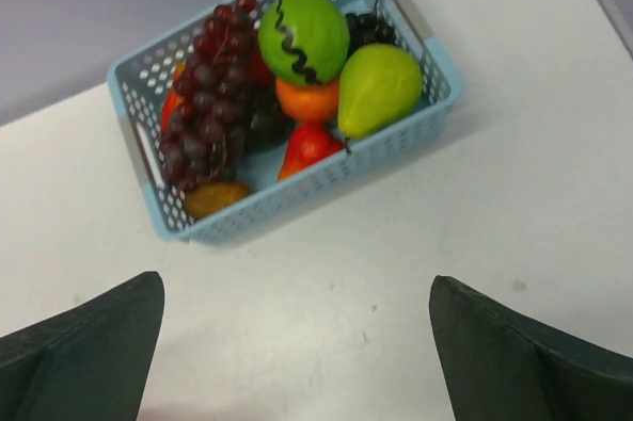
Compared with the jaws, the yellow-green pear is off to the right.
Moving straight along its axis, the tool tip reaches the level of the round orange fruit after 30 centimetres.
The distance from the camera to the round green apple is 38 centimetres.
